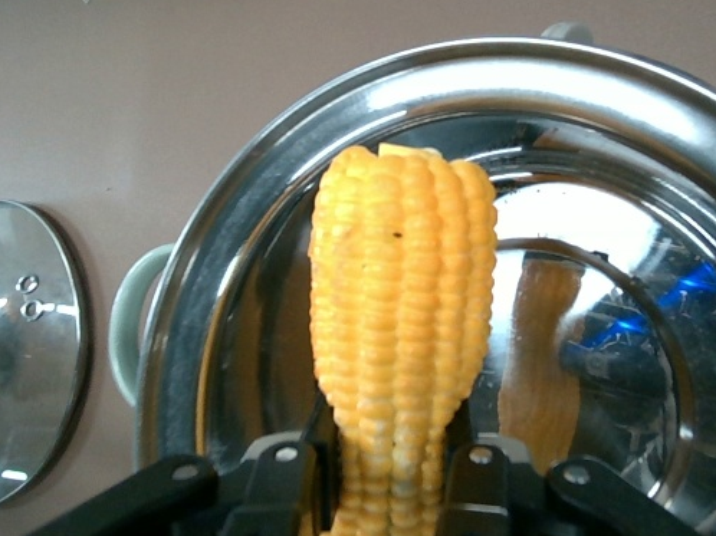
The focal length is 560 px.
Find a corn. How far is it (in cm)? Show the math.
Position in the image: (403, 242)
Opposite edges: (314, 349), (486, 349)
Size in the image = 486 - 314 = 172 px
Physical size ~ 4.1 cm
Depth = focal length * physical size / size in the image = 560 * 4.1 / 172 = 13.3 cm
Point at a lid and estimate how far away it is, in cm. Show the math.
Position in the image: (29, 311)
Opposite edges: (30, 209), (30, 483)
Size in the image = 483 - 209 = 274 px
Physical size ~ 20.9 cm
Depth = focal length * physical size / size in the image = 560 * 20.9 / 274 = 42.7 cm
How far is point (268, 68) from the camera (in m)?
0.373
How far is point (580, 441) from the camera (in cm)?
24.2
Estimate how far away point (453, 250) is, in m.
0.127
